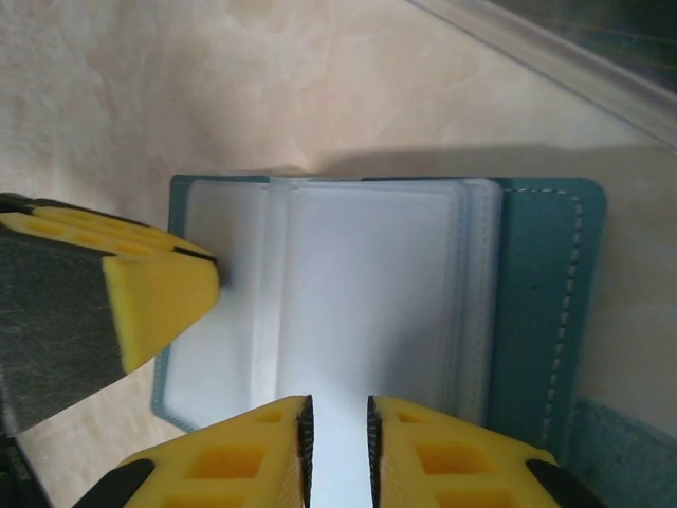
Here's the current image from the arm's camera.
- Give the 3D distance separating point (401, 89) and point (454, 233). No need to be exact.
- 4 centimeters
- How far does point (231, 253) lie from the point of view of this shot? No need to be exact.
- 15 centimeters
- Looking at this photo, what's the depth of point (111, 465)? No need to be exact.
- 24 centimeters
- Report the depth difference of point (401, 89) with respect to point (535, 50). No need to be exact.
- 2 centimeters
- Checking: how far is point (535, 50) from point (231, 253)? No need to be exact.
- 11 centimeters
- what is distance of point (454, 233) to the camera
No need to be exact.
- 10 centimeters
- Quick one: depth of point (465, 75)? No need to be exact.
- 10 centimeters
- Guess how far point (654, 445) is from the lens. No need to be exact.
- 8 centimeters
